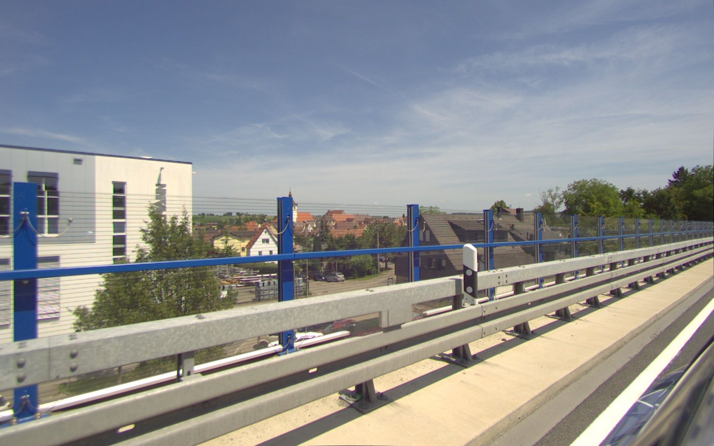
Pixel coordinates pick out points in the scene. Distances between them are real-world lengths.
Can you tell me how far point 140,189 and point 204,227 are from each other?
24975 mm

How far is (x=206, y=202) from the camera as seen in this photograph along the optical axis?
10.7 ft

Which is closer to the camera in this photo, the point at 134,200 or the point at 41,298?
the point at 41,298

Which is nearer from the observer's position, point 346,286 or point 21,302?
point 21,302

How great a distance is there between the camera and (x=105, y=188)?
1366 inches

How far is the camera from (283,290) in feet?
167

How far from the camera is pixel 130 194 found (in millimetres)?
35977

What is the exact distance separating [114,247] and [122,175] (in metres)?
6.68

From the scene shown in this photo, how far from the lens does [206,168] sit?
3.27 meters

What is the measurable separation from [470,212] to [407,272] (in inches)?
413

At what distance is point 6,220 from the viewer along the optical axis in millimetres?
34107

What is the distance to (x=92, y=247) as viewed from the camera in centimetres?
3396

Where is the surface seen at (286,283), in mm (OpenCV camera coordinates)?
(-9334, 8781, 52329)

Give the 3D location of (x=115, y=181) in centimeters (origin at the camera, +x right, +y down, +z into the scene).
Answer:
(-2263, -339, 3526)

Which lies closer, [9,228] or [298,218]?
[298,218]

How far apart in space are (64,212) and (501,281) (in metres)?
40.5

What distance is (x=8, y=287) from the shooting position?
99.4 ft

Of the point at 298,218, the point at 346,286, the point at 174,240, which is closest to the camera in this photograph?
the point at 298,218

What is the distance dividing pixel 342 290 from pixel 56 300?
3401cm

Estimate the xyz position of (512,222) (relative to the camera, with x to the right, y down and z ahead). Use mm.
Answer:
(19996, 479, 46055)

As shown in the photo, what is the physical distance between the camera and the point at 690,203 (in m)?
70.5

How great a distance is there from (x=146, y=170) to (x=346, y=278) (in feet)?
137

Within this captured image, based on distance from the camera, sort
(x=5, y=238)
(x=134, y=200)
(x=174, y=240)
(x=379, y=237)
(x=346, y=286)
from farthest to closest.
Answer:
(x=379, y=237) → (x=346, y=286) → (x=134, y=200) → (x=5, y=238) → (x=174, y=240)
